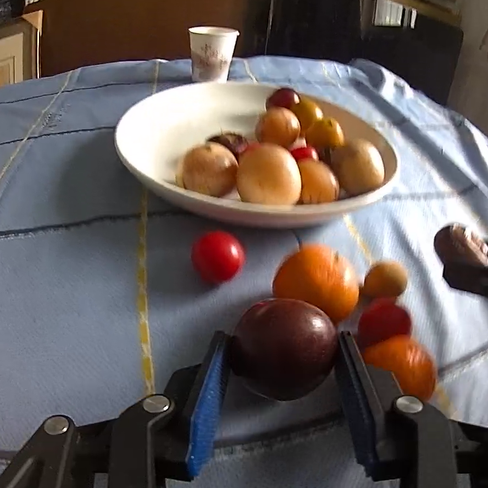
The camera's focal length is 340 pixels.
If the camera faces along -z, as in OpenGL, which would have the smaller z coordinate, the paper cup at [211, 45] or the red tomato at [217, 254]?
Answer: the paper cup
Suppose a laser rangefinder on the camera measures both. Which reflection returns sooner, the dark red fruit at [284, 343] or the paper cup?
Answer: the dark red fruit
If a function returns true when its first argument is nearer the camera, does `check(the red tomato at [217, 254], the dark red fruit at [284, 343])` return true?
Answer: no
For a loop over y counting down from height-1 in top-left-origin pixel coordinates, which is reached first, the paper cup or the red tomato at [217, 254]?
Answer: the red tomato
